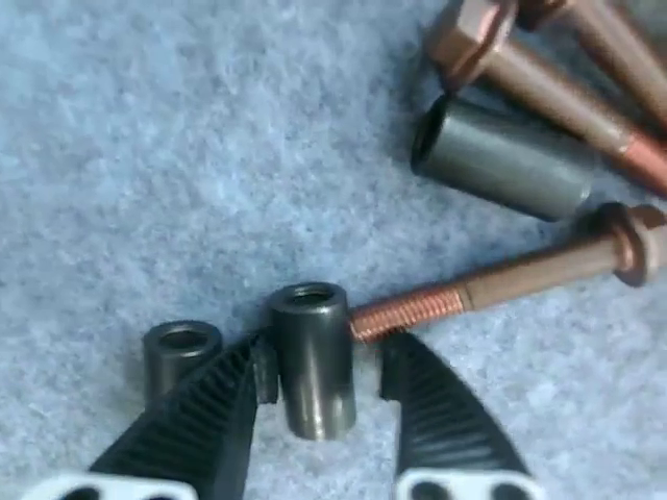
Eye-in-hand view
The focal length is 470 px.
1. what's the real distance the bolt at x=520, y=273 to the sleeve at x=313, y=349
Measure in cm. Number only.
5.1
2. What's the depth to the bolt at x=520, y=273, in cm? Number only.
11.0
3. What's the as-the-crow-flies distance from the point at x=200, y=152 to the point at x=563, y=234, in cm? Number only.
8.9
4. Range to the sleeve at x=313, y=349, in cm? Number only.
10.3
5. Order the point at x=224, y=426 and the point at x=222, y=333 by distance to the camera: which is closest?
point at x=224, y=426
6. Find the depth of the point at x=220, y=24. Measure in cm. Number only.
9.9
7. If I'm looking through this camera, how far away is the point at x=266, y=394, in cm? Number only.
11.0
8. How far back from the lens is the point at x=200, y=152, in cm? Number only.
10.7
